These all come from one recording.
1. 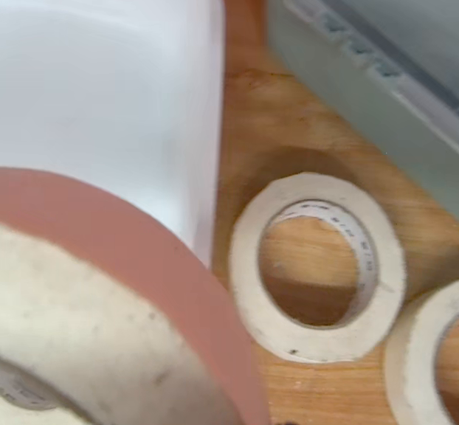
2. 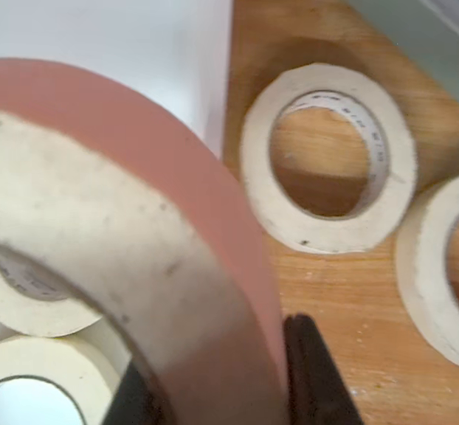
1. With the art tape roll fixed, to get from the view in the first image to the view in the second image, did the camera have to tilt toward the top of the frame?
No
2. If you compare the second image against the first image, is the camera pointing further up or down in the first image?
Up
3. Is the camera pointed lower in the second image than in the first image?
Yes
